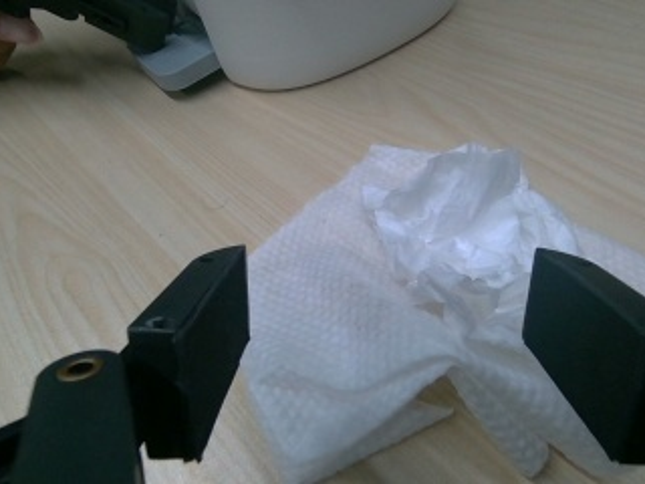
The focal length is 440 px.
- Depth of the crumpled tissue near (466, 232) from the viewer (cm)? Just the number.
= 15.3
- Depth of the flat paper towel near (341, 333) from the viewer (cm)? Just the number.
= 13.5
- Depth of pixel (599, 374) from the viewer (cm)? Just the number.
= 7.3
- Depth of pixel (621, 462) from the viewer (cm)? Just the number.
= 6.8
